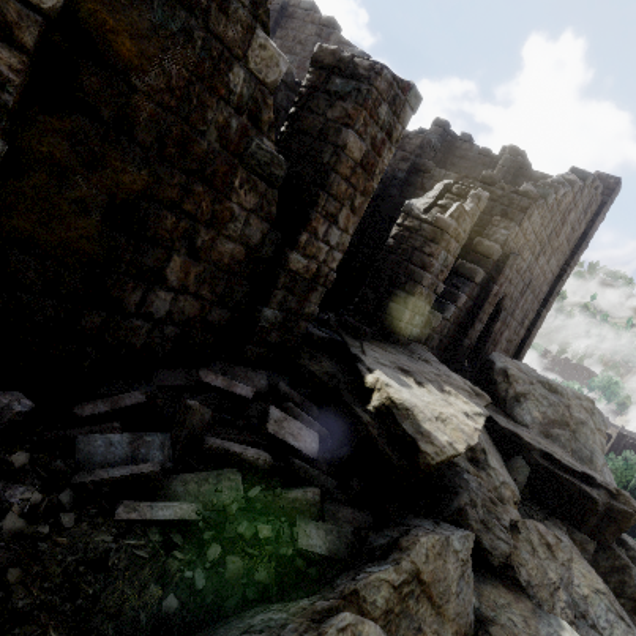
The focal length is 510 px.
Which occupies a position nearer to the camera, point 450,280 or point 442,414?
point 442,414

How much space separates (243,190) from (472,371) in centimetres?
1549

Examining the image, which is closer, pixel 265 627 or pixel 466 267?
pixel 265 627

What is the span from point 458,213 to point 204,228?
6.84 meters

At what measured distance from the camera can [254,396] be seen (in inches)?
302

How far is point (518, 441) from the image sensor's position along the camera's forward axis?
14.1 metres

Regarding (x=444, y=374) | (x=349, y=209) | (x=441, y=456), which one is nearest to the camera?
(x=441, y=456)

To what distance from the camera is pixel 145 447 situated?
18.8 ft

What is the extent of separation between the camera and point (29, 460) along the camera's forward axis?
516 cm

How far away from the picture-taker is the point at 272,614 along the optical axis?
162 inches

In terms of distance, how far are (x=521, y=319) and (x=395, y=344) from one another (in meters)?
12.7

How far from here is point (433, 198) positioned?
12823mm

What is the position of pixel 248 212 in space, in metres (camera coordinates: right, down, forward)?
(-0.93, -1.45, 7.47)

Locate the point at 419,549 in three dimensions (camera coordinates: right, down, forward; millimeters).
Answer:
(1240, 2827, 5795)

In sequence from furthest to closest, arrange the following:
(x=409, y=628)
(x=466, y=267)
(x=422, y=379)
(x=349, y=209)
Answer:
(x=466, y=267), (x=422, y=379), (x=349, y=209), (x=409, y=628)

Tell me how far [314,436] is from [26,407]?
3517 mm

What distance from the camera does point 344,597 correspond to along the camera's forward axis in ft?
15.8

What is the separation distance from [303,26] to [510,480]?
67.2 ft

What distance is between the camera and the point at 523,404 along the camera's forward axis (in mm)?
15847

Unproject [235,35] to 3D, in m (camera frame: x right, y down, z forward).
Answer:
(-0.87, -3.16, 6.20)

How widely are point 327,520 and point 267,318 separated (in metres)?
3.30

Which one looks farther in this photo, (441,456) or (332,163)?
(332,163)

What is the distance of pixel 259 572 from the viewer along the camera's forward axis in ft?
17.1
